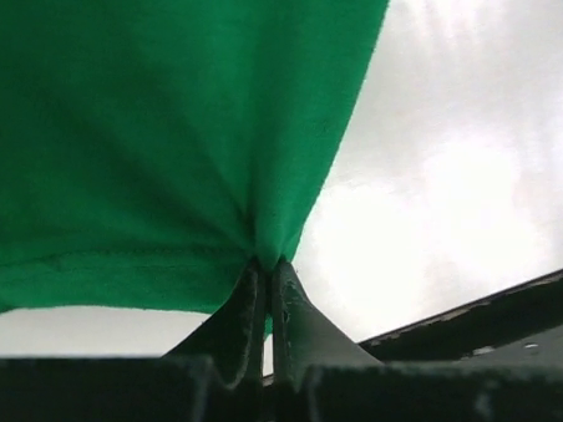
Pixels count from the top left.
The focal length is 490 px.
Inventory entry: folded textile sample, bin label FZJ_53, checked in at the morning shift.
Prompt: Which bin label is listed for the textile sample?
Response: The bin label is FZJ_53.

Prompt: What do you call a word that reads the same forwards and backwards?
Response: A palindrome

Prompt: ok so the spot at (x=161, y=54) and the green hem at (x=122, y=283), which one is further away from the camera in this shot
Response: green hem at (x=122, y=283)

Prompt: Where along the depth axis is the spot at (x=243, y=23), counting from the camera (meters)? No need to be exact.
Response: 0.11

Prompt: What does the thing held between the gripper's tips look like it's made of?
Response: Soft woven or knit fabric

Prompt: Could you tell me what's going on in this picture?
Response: A dark gripper is pinching the edge of a piece of green cloth that lies on a shiny white surface.

